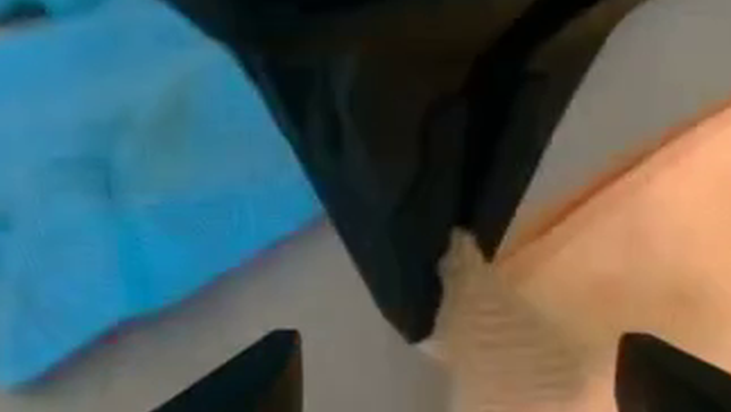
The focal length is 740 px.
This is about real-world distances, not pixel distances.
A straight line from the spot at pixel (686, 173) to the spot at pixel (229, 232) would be 5.7 inches long.
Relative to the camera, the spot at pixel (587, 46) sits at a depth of 3.9 inches.
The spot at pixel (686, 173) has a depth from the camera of 8.7 inches.
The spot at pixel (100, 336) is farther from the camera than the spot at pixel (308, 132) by 5.7 inches.
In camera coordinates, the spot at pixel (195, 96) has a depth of 10.6 inches.
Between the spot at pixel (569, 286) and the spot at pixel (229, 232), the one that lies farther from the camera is the spot at pixel (229, 232).
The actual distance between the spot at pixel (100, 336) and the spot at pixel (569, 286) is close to 6.0 inches.
